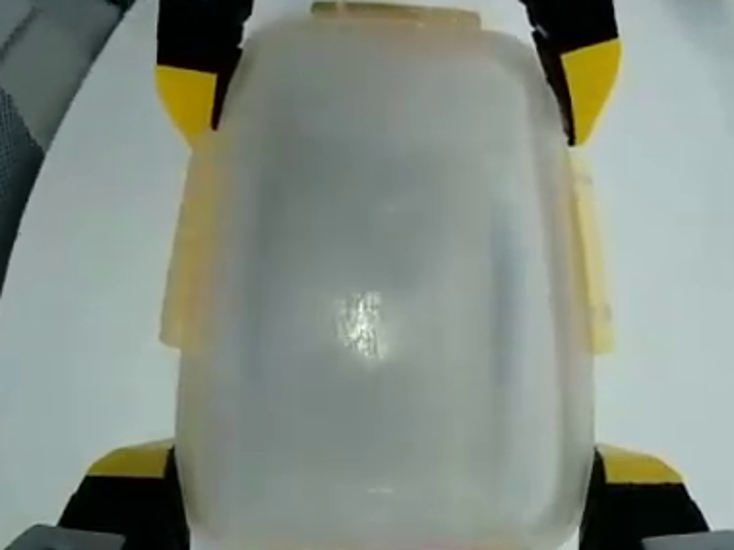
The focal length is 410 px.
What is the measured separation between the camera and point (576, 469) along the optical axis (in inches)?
3.98

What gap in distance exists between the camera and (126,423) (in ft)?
0.50

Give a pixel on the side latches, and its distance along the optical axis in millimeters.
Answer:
[190, 252], 120 millimeters

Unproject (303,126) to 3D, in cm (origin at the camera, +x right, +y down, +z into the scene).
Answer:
(-2.2, -5.0, 13.1)

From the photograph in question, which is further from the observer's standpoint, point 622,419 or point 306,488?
point 622,419

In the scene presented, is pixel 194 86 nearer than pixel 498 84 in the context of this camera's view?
Yes

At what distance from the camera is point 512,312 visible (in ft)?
0.39

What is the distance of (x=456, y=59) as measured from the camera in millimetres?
139

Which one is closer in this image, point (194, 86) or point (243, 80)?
point (194, 86)

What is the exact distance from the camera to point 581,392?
11.2cm

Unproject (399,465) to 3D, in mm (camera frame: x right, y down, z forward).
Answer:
(9, 53, 105)

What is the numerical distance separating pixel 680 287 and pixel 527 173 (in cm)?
13.1

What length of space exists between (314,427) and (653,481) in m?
0.09

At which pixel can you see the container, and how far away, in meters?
(380, 303), 0.121 meters

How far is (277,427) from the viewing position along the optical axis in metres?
0.11

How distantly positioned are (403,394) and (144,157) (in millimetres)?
176

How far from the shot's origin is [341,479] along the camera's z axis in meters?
0.10

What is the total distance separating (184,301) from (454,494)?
97 millimetres

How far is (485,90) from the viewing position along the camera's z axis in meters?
0.14
